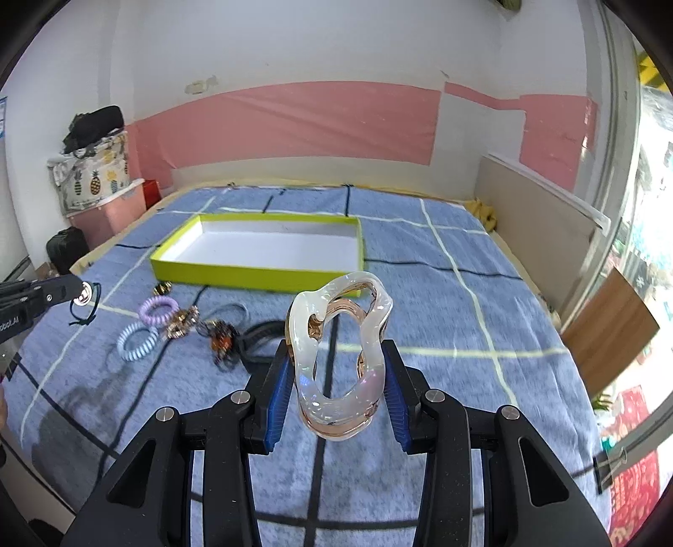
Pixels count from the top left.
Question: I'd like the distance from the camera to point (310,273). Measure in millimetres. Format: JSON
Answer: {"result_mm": 273}

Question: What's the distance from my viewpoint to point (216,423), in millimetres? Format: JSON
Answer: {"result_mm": 60}

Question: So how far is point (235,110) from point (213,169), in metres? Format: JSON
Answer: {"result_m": 0.428}

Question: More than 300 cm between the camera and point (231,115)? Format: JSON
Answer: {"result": false}

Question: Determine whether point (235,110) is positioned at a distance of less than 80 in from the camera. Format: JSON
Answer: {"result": true}

